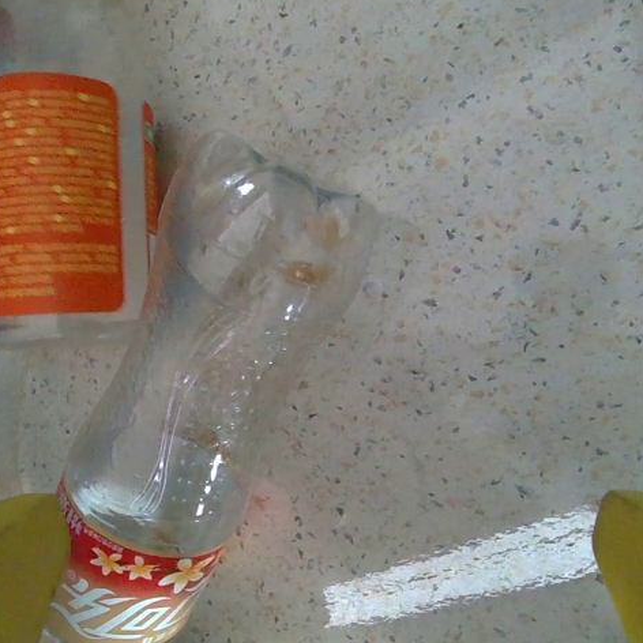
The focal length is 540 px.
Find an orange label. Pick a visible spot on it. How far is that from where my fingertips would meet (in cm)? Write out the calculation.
Where the fingertips would meet: pixel (328, 519), depth ≈ 9.3 cm
Orange label: pixel (48, 126), depth ≈ 15.6 cm
Ahead = object depth - fingertip depth = 15.6 - 9.3 = 6.3 cm
Right of the fingertips ≈ -8.2 cm
Down from the fingertips ≈ -9.2 cm
Distance = sqrt(ahead^2 + right^2 + down^2) = sqrt(6.3^2 + (-8.2)^2 + (-9.2)^2) = 13.8 cm
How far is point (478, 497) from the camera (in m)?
0.17
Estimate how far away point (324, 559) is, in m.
0.20
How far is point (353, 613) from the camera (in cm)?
19.5
